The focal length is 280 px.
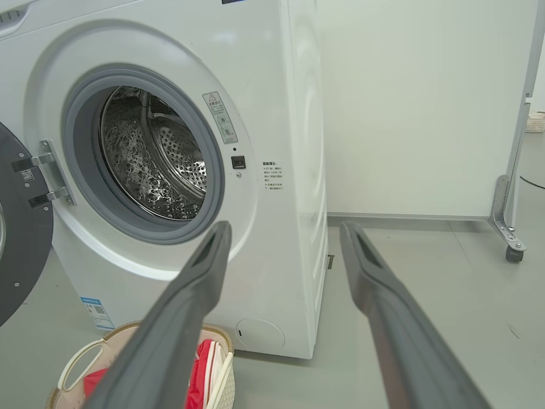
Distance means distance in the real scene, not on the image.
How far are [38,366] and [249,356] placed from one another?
565mm

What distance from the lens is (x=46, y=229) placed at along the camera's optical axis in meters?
0.554

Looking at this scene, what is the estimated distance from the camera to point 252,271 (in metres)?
0.535

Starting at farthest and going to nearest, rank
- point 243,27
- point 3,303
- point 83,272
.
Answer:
1. point 83,272
2. point 3,303
3. point 243,27

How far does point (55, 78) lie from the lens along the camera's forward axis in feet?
1.632

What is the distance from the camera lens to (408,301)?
7.6cm

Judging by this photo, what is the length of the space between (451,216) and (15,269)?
1265 millimetres

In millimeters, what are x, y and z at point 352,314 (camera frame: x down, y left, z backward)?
(303, -218, -751)

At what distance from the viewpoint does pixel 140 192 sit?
0.832 meters

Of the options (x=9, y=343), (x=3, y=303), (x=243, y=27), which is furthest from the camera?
(x=9, y=343)

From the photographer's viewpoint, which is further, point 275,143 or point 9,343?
point 9,343

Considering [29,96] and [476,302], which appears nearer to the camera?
[29,96]

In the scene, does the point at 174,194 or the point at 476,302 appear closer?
the point at 476,302

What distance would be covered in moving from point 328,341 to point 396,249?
19.63 inches

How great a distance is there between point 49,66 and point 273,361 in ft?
2.444

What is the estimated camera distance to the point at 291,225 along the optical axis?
47.3cm

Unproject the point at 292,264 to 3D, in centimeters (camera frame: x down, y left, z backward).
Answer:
(11.0, -3.4, -50.7)

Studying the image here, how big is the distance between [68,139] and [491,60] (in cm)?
112.2

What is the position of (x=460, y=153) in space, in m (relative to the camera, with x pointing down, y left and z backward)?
(-0.174, -0.630, -0.949)

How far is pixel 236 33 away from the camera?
0.391 m

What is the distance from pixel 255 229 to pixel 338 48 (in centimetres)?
73.3

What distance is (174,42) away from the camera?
16.57 inches

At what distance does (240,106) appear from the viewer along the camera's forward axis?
419mm
